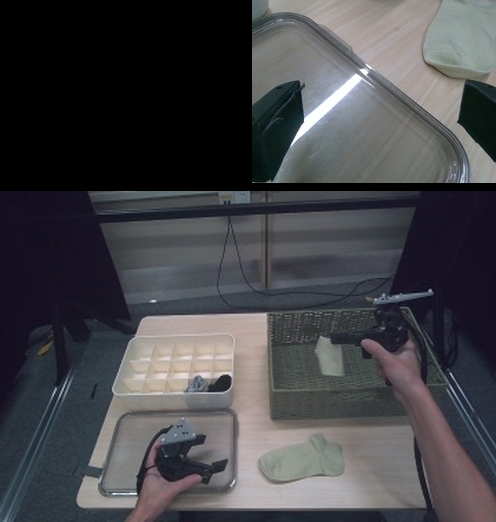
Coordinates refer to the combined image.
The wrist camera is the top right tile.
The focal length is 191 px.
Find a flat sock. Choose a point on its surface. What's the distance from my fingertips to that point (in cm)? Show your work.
Where the fingertips would meet: pixel (380, 88), depth ≈ 11.2 cm
Flat sock: pixel (463, 33), depth ≈ 22.3 cm
Forward = object depth - fingertip depth = 22.3 - 11.2 = 11.1 cm
Right of the fingertips ≈ 10.9 cm
Down from the fingertips ≈ -5.8 cm
Total distance = sqrt(forward^2 + right^2 + down^2) = sqrt(11.1^2 + 10.9^2 + (-5.8)^2) = 16.6 cm
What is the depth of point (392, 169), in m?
0.125
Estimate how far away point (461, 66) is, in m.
0.189
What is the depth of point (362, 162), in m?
0.124
